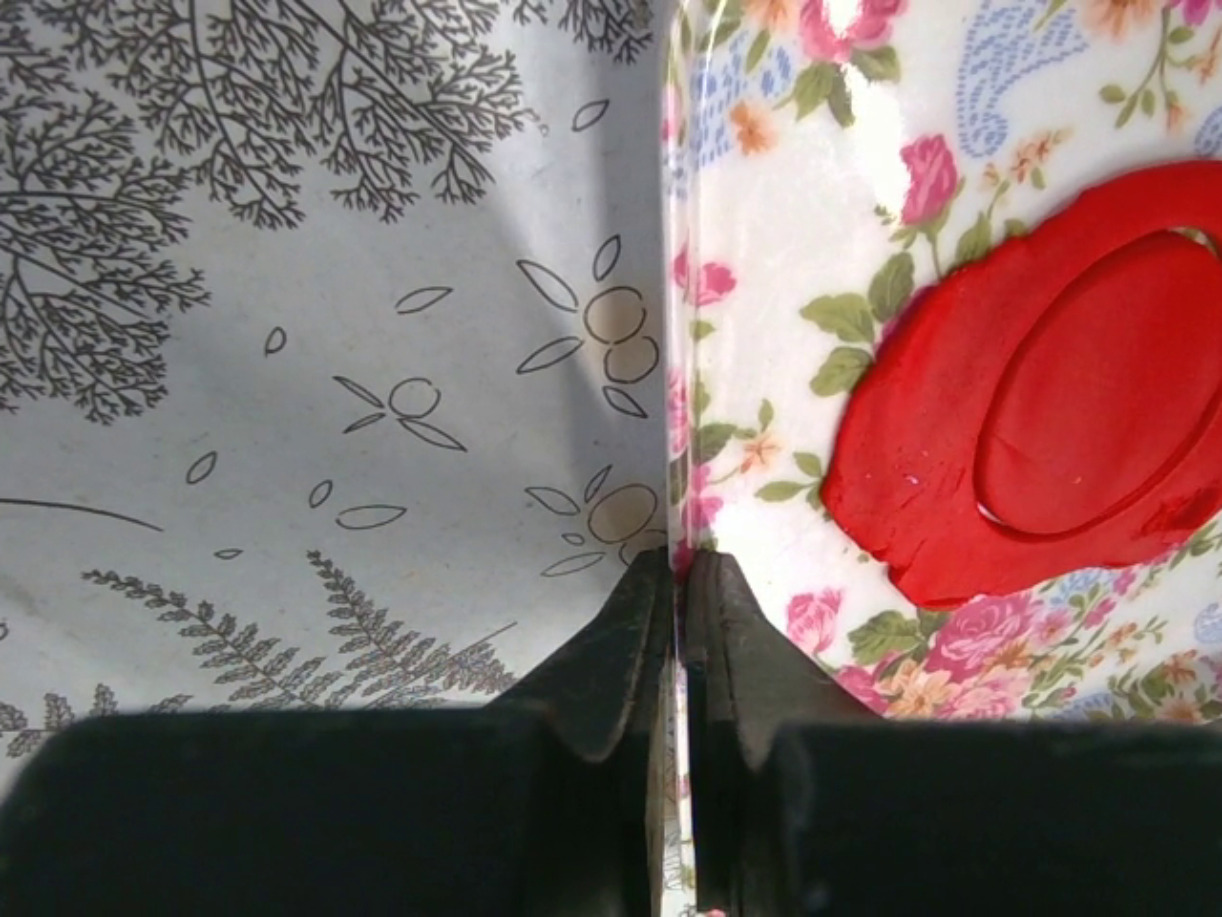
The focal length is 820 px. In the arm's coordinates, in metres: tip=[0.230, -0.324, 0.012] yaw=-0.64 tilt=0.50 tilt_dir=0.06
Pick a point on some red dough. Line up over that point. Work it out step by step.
Red dough: pixel (1081, 386)
Where the gripper would land: (682, 560)
Error right in the picture ~ 0.083 m
Error up in the picture ~ 0.023 m
Picture right, in the arm's axes = (cos(yaw), sin(yaw)) = (cos(-0.64), sin(-0.64)) = (0.802, -0.597)
Picture up, in the arm's axes = (-sin(yaw), cos(yaw)) = (0.597, 0.802)
Move = error right * picture right + error up * picture up = 0.083 * (0.802, -0.597) + 0.023 * (0.597, 0.802) = (0.080, -0.031) m
Goal = tip + move = (0.230, -0.324) + (0.080, -0.031) = (0.310, -0.355) m
Distance to move = sqrt(0.080**2 + (-0.031)**2) = 0.086 m
Lined up before the move (within 0.02 m)? 0.086 >= 0.02, so no
